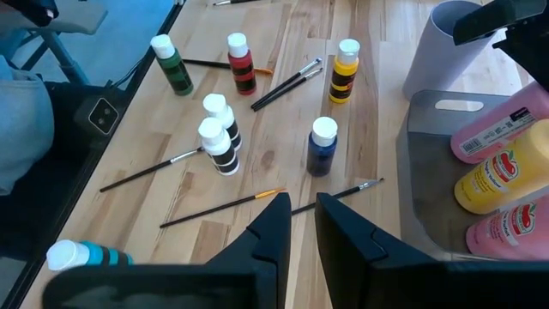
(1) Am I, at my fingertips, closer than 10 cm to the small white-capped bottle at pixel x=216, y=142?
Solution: no
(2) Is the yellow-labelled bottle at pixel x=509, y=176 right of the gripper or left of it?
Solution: right
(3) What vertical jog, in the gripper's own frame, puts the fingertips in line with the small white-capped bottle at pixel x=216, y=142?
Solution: 4.4 cm down
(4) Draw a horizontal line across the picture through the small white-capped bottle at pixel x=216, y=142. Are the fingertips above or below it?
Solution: below
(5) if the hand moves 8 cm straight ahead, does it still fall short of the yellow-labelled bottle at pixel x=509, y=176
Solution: yes
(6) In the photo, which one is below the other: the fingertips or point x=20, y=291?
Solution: point x=20, y=291
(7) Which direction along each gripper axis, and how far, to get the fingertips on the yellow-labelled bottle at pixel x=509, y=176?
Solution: 20.8 cm right, 5.6 cm down, 14.3 cm forward
